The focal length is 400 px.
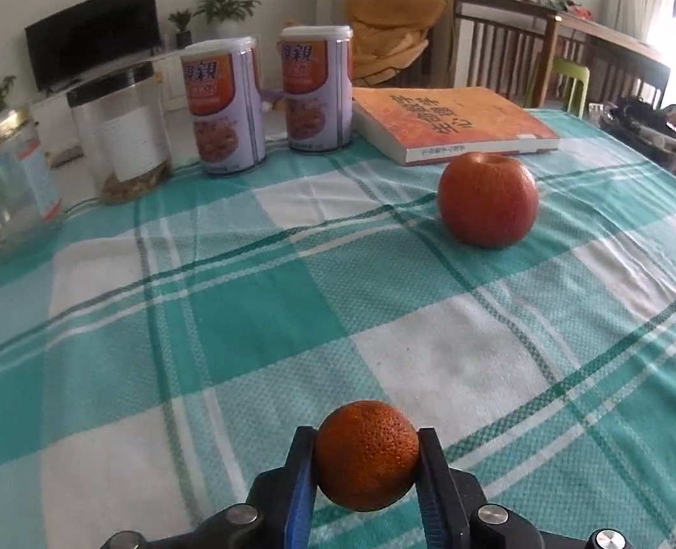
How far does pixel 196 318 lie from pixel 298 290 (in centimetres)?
5.9

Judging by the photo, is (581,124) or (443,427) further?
(581,124)

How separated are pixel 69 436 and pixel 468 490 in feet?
0.60

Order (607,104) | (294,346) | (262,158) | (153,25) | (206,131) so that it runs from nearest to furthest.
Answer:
(294,346), (206,131), (262,158), (607,104), (153,25)

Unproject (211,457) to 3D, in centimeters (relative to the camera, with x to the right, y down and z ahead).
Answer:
(-5.5, 7.5, 14.8)

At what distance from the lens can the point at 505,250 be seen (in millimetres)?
247

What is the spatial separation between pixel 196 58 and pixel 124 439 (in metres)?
0.28

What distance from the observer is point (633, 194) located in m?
0.33

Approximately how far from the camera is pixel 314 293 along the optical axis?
22.1cm

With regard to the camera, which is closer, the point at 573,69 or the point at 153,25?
the point at 573,69

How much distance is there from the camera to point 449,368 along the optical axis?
0.585 feet

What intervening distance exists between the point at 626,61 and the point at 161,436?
3312 millimetres

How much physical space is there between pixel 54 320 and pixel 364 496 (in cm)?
23.1

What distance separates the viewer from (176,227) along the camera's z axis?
0.28m

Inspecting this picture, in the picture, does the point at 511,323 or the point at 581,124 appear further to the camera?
the point at 581,124

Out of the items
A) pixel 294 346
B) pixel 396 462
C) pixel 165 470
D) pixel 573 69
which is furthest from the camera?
pixel 573 69

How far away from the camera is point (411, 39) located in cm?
145.6

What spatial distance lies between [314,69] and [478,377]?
0.28m

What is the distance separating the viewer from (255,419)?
6.37 inches

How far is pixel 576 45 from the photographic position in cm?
207.8

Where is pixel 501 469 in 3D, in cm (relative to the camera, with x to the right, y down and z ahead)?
(6.7, 7.9, 13.9)

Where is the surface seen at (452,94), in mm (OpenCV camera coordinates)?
(133, -224, 433)

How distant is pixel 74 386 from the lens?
0.17 m
